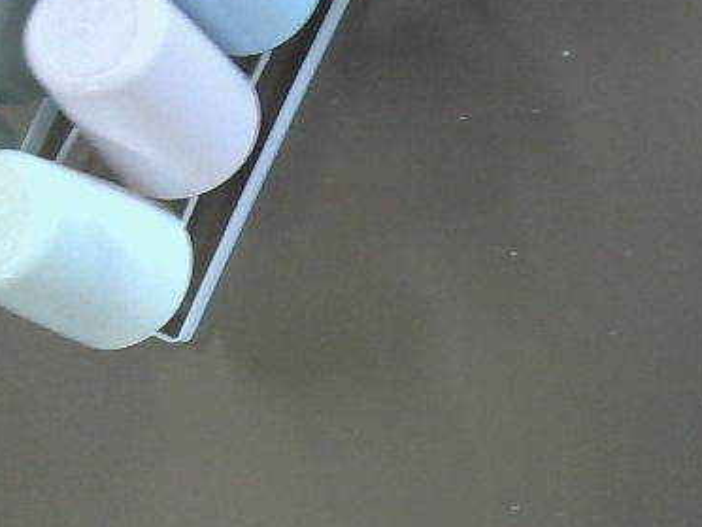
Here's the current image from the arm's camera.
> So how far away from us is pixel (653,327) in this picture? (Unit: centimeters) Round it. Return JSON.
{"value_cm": 44}
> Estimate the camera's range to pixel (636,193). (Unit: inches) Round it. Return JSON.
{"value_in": 18}
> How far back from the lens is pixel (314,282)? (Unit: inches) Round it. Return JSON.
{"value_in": 19}
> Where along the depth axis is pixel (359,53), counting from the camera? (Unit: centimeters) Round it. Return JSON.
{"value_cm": 49}
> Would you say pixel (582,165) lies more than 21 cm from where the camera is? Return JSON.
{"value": true}
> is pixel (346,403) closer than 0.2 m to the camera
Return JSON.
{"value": false}
